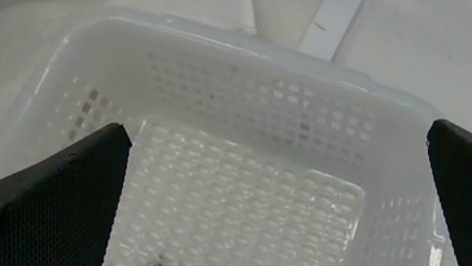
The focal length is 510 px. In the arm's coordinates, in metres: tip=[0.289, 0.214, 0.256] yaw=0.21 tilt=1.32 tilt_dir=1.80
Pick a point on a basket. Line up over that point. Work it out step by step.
Basket: pixel (276, 238)
Going straight down, the gripper lands at: (305, 230)
Offset right in the image ≈ -0.020 m
Offset up in the image ≈ -0.005 m
Image right, in the arm's axes = (cos(yaw), sin(yaw)) = (cos(0.21), sin(0.21)) = (0.978, 0.208)
Image up, in the arm's axes = (-sin(yaw), cos(yaw)) = (-0.208, 0.978)
Move = offset right × image right + offset up × image up = -0.020 × (0.978, 0.208) + (-0.005) × (-0.208, 0.978) = (-0.019, -0.009) m
Target = tip + move = (0.289, 0.214) + (-0.019, -0.009) = (0.270, 0.205) m
Distance to move = √((-0.019)² + (-0.009)²) = 0.021 m
Lined up before moving (within 0.02 m)? 0.021 ≥ 0.02, so no
